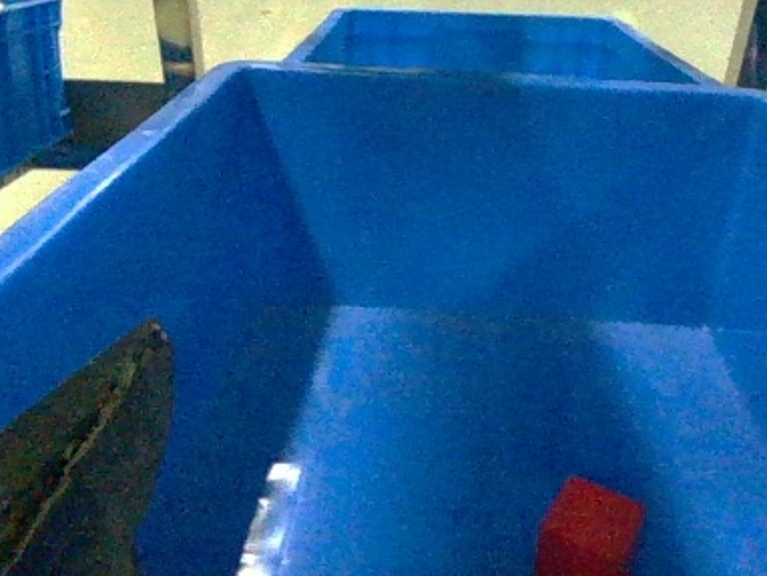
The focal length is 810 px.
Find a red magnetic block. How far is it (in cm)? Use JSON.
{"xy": [589, 548], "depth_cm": 32.8}
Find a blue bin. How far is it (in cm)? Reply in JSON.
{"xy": [276, 195], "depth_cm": 53.6}
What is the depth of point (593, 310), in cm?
55.9
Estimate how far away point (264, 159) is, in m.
0.52
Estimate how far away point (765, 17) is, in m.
0.90
